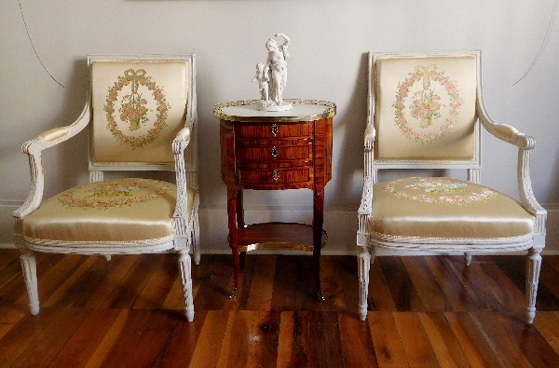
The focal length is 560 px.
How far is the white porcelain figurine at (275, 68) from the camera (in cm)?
224.8
